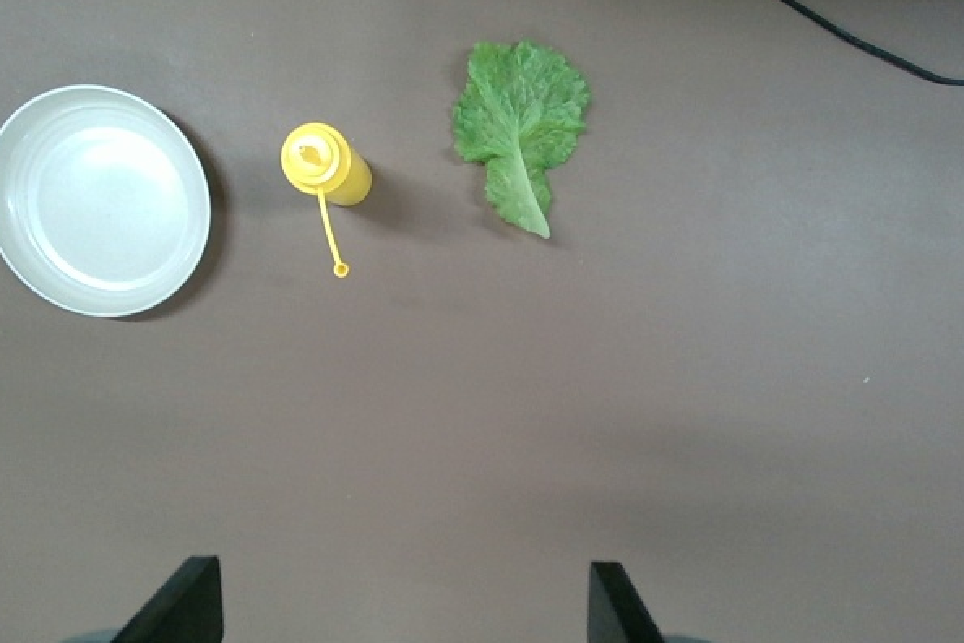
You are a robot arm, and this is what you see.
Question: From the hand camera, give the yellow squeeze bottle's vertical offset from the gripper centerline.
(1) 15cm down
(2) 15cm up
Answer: (2)

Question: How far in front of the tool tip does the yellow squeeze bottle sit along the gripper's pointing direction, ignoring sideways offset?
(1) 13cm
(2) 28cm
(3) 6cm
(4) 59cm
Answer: (2)

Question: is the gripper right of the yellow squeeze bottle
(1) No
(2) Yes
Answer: (2)

